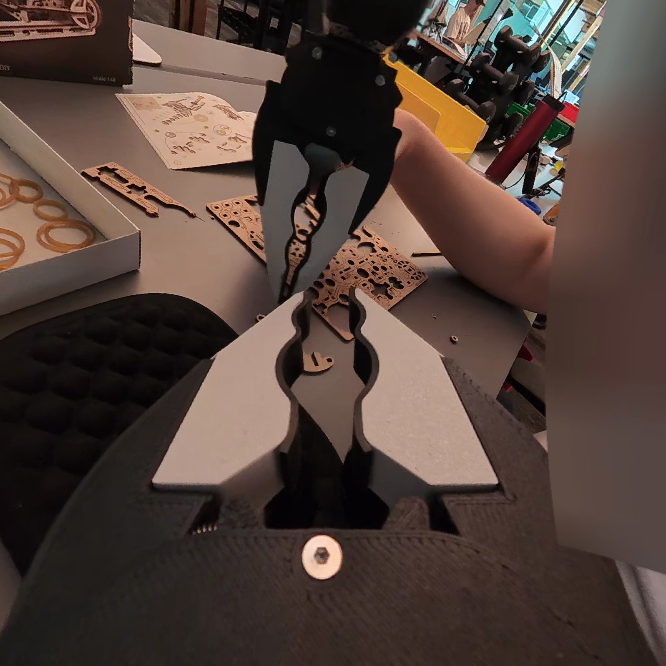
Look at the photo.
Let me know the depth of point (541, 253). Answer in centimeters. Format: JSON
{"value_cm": 36.4}

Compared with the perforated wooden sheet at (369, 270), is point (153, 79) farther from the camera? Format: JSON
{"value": true}

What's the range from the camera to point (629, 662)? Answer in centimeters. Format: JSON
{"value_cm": 4.5}

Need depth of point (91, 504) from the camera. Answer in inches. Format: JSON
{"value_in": 2.4}

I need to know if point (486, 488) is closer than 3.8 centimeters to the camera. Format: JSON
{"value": false}

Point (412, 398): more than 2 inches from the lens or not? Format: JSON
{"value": true}

